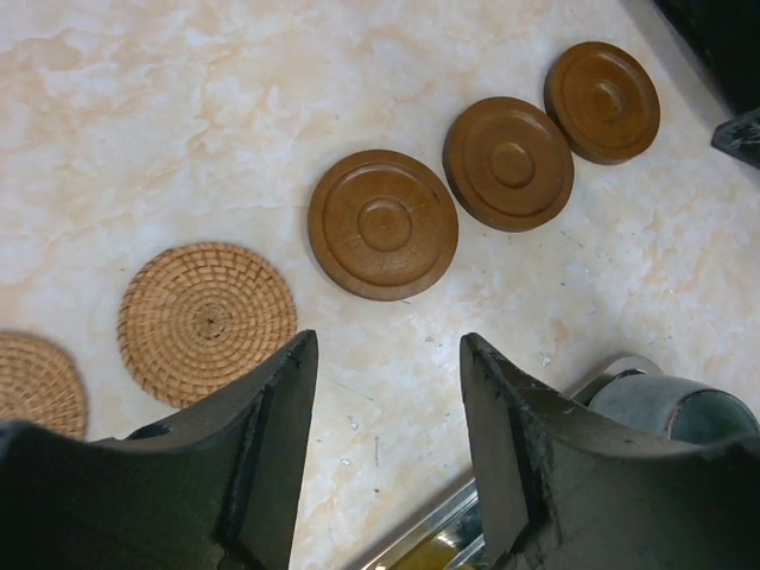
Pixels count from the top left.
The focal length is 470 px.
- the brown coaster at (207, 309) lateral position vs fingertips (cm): left by 11.6
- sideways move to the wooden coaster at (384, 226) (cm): left by 0.4
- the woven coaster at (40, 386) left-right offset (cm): left by 20.1
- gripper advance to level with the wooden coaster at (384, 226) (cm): 16.5
